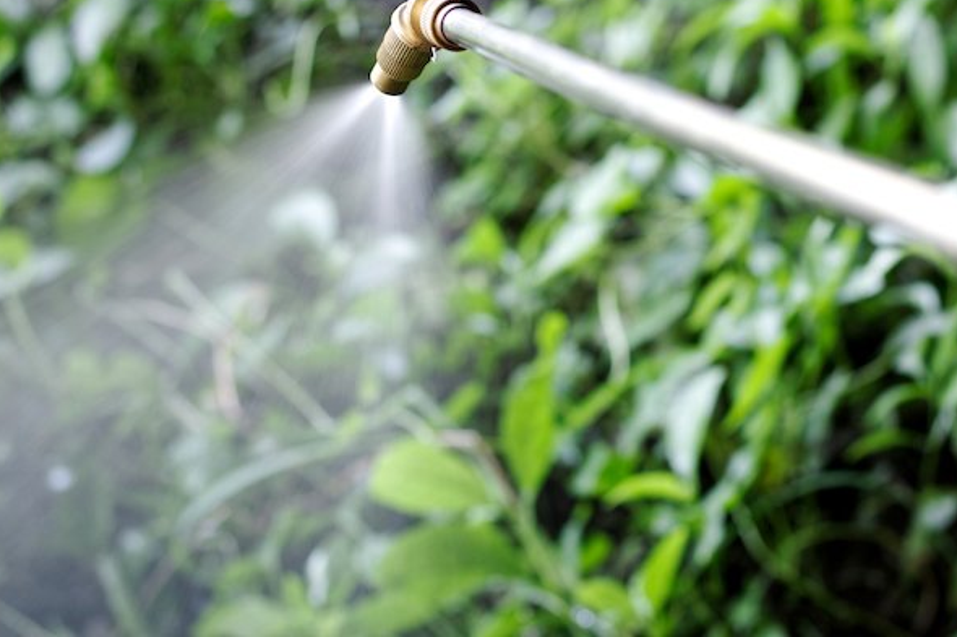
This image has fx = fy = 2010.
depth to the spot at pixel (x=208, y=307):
107.7 centimeters
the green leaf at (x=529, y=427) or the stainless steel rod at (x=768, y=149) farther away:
the green leaf
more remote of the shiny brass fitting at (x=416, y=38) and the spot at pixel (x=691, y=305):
the spot at pixel (x=691, y=305)
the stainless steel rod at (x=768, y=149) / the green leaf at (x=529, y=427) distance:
36.0 centimeters
